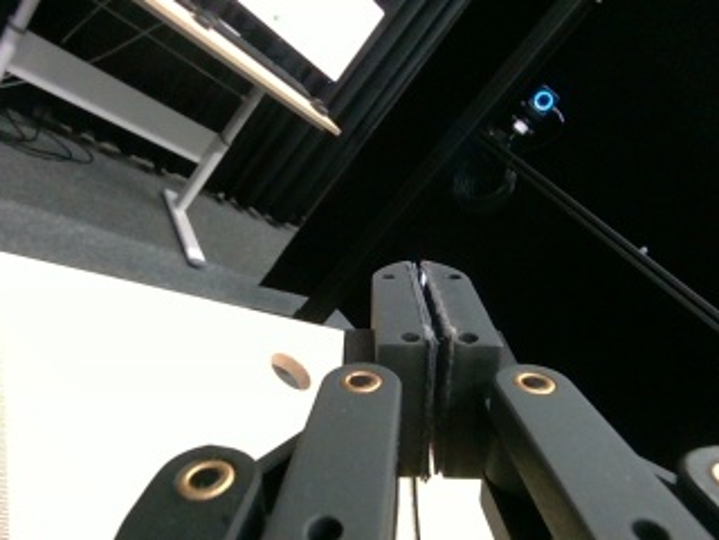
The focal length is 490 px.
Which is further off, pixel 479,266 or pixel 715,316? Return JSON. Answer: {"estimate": "pixel 479,266"}
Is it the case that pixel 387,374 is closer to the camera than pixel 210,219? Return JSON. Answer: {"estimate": true}
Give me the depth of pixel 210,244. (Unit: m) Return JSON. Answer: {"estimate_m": 2.12}
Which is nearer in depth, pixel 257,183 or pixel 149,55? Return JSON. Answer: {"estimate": "pixel 149,55"}
